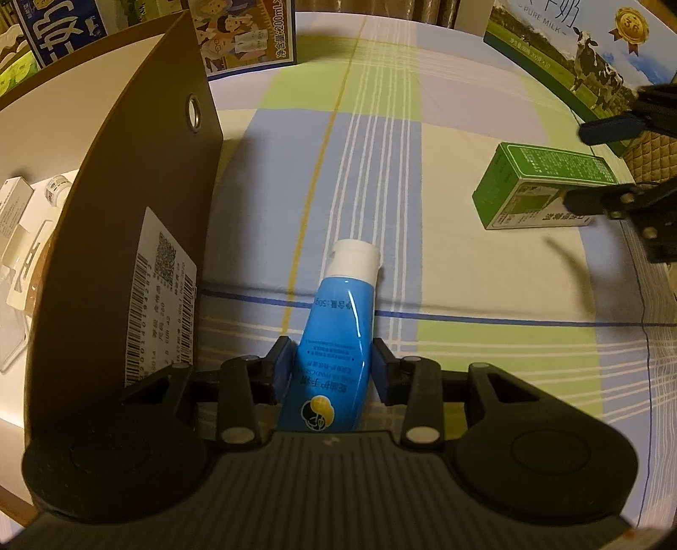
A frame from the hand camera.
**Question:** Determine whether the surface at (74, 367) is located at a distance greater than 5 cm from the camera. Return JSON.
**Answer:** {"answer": true}

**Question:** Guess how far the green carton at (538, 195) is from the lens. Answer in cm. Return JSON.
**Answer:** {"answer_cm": 16.5}

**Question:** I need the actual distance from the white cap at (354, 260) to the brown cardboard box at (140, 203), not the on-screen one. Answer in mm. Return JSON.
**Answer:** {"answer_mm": 105}

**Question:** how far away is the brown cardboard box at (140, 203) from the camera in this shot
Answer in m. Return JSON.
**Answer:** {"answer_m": 0.105}

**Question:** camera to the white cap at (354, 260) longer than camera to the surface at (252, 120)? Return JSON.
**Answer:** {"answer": false}

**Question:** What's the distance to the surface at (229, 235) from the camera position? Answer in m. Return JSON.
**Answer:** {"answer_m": 0.195}

